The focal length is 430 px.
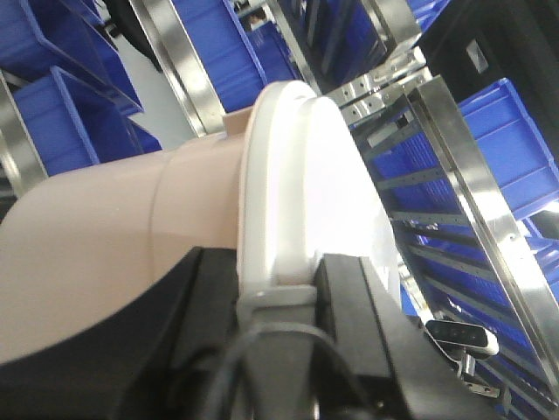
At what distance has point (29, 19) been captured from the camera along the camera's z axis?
1.241 m

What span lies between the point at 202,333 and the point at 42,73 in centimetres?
153.4

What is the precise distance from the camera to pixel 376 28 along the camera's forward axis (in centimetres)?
103.7

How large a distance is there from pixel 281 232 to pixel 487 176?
107.3 centimetres

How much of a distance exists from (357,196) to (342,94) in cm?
99.7

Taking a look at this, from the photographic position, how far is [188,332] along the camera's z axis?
8.1 cm

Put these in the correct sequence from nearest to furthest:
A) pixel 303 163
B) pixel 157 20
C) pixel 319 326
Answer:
1. pixel 319 326
2. pixel 303 163
3. pixel 157 20

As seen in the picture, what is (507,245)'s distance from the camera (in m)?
1.094

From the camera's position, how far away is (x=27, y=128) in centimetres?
120.1

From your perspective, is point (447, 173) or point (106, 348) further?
point (447, 173)

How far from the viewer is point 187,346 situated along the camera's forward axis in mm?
78

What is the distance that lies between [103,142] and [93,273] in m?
1.697

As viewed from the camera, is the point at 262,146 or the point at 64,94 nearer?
the point at 262,146

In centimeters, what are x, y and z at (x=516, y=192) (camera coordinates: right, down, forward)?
(66.7, 0.4, 117.3)

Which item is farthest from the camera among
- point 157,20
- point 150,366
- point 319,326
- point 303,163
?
point 157,20

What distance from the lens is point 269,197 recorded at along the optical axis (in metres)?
0.105

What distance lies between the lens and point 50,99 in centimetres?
123.3

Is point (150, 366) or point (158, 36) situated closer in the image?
point (150, 366)

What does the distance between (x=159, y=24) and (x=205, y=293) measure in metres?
1.031

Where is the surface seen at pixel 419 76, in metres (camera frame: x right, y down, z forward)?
(0.380, -0.289, 1.097)

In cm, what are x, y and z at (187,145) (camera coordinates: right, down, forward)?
(-3.1, -1.7, 16.4)

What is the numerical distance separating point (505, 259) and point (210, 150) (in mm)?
1150

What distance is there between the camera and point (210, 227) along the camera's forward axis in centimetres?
13.5
